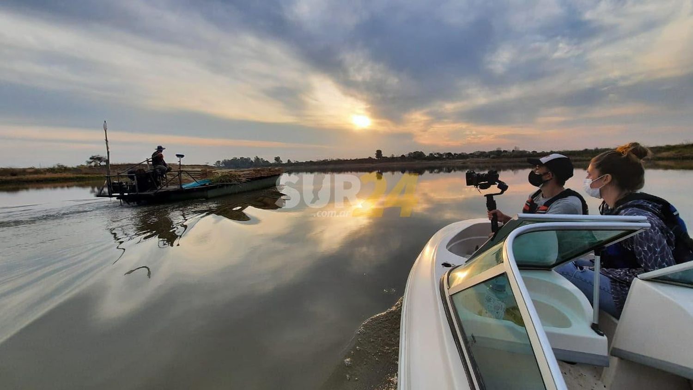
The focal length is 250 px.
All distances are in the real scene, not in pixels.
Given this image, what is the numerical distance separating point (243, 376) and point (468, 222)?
4.32 metres

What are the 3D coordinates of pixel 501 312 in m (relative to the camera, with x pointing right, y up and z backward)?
(0.86, -0.65, -1.40)

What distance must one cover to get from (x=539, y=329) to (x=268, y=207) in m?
11.6

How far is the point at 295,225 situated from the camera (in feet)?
26.7

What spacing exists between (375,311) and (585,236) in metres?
2.66

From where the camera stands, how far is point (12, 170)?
128ft

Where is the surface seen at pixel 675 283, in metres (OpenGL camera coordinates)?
(1.74, -0.47, -1.35)

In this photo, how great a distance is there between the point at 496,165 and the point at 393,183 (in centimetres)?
4150

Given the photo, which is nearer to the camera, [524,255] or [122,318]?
[524,255]

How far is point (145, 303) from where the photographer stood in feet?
12.0

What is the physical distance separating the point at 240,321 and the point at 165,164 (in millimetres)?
13627

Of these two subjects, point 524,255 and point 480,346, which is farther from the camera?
point 524,255

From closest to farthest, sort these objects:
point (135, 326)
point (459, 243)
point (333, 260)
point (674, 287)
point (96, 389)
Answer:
point (674, 287)
point (96, 389)
point (135, 326)
point (459, 243)
point (333, 260)

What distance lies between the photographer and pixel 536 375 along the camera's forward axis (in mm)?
1030

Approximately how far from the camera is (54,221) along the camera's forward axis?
8500 mm

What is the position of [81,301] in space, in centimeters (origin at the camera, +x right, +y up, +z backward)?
(-385, -154, -368)

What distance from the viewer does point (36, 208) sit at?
443 inches

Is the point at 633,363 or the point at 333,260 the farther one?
the point at 333,260

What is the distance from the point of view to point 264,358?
270cm

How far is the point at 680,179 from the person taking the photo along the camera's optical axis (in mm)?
17281

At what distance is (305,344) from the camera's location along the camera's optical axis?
2928 millimetres

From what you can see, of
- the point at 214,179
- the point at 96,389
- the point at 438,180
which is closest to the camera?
the point at 96,389

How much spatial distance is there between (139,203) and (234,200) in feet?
14.0
